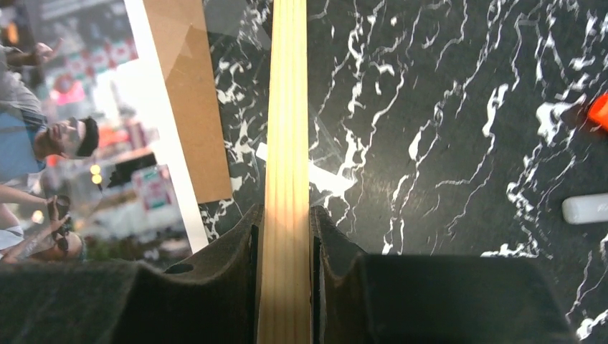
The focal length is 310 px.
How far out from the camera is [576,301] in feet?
0.92

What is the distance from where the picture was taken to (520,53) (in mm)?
294

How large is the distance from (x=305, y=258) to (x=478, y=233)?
22.1cm

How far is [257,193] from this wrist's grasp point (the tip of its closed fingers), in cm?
14.0

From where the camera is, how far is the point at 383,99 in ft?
0.96

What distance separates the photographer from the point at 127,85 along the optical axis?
0.29 metres

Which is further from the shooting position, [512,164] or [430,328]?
[512,164]

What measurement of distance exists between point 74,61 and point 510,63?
0.41 metres

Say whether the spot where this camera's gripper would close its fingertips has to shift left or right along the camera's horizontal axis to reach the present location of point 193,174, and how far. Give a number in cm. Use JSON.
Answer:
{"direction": "left", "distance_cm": 9.3}

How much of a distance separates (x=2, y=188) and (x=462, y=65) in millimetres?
441

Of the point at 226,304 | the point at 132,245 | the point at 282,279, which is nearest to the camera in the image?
the point at 226,304

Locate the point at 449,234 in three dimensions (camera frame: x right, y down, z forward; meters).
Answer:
(0.133, 0.055, 0.285)

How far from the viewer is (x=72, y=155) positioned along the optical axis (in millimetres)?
283

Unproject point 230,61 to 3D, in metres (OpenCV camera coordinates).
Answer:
(-0.070, -0.108, 0.293)

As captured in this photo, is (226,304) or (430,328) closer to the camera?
(430,328)

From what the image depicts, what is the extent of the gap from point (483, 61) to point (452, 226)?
0.16 meters

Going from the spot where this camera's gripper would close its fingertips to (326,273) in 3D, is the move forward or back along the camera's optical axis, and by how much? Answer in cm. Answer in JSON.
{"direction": "back", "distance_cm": 7.8}

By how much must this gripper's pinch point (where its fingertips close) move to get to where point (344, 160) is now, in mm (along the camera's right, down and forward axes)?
(45, -31, 139)

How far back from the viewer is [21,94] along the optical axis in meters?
0.29

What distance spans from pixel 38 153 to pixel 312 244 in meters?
0.30

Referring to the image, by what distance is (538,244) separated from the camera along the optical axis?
11.20 inches

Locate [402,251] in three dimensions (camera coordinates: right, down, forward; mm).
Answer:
(90, 69, 284)

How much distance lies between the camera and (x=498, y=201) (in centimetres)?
28.6

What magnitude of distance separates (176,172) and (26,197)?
0.14 meters

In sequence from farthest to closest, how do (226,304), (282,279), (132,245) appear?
(132,245) > (282,279) > (226,304)

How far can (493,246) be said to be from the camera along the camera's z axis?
0.933 ft

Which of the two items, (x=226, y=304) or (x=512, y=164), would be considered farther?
(x=512, y=164)
